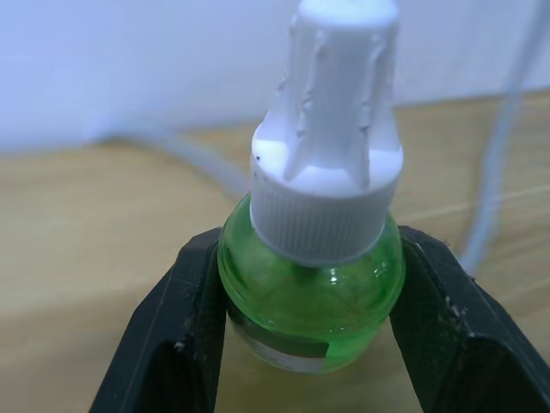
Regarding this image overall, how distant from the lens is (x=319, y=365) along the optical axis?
0.240 feet

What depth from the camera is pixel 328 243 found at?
61 mm

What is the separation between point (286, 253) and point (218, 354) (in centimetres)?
2.7

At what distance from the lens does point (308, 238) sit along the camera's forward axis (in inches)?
2.36

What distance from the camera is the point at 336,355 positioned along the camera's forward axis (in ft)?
0.235

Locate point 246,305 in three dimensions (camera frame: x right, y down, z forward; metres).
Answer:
(-0.006, 0.021, 0.070)

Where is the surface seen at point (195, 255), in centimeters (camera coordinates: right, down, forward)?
(-1.7, 1.1, 7.3)

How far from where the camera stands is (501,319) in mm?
61

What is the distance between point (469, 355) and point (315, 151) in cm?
4.6

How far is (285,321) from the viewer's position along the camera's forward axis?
0.222 ft

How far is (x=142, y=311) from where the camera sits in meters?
0.062

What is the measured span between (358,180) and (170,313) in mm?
41

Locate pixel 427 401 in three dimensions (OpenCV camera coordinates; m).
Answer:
(0.031, 0.039, 0.067)

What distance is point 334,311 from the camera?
0.066m

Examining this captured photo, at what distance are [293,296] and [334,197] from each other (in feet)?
0.074

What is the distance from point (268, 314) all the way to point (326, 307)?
1.2 cm

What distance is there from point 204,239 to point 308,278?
0.089 ft

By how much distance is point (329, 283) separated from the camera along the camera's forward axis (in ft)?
0.215

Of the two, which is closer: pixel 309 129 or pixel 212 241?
pixel 309 129
